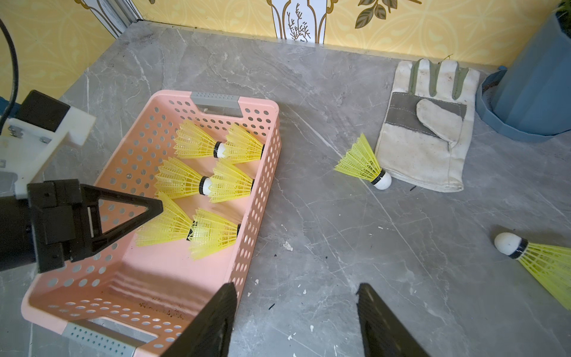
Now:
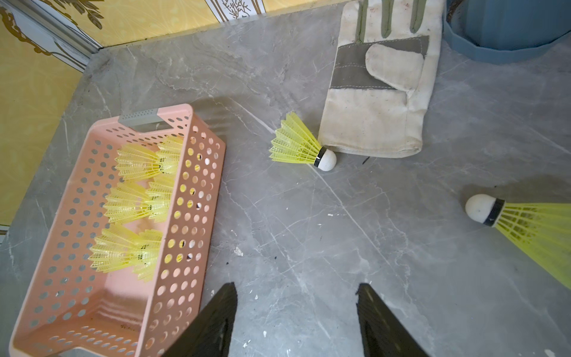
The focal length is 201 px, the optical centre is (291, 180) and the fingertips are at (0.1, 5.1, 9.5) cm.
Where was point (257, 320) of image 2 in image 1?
[304, 314]
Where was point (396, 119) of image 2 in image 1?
[441, 161]
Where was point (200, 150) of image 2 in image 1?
[272, 145]
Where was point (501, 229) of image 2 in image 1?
[523, 262]
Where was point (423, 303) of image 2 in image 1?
[459, 315]
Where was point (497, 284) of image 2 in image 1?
[517, 306]
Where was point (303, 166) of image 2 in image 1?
[356, 181]
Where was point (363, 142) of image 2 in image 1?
[413, 173]
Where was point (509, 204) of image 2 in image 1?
[532, 243]
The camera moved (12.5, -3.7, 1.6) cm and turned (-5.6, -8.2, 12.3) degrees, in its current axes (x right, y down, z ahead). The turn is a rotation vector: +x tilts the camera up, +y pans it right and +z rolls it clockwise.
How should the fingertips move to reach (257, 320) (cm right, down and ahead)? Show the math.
Same point in image 1: (304, 314)
Lens distortion: small
Corrected for the turn = (304, 314) rotated by (5.6, 8.2, -12.3) degrees = (357, 282)
Shift in x = 357 - 257 = 100 px
Pixels from centre = 357 - 291 = 66 px
Depth = (focal length * move right - pixels from centre * move ahead) / shift = (201 * 12.5 - 66 * 1.6) / 100 = (2512.5 - 105.6) / 100 = 2406.9 / 100 = 24.1 cm
Right of the camera ≈ -4.1 cm
Down from the camera ≈ 15.8 cm
Offset = (right, down, depth) - fingertips = (-4.1, 15.8, 24.1) - (0.1, 5.1, 9.5) = (-4.2, 10.7, 14.6) cm
Between the fingers? no
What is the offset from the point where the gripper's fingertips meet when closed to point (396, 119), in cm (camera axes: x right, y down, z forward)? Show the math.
Same point in image 1: (441, 161)
Lens distortion: small
Corrected for the turn = (441, 161) rotated by (5.6, 8.2, -12.3) degrees = (484, 97)
Shift in x = 484 - 396 = 88 px
Pixels from centre = 484 - 291 = 193 px
Depth = (focal length * move right - pixels from centre * move ahead) / shift = (201 * 12.5 - 193 * 1.6) / 88 = (2512.5 - 308.8) / 88 = 2203.7 / 88 = 25.0 cm
Right of the camera ≈ 13.0 cm
Down from the camera ≈ -7.0 cm
Offset = (right, down, depth) - fingertips = (13.0, -7.0, 25.0) - (0.1, 5.1, 9.5) = (12.9, -12.1, 15.5) cm
Between the fingers? no
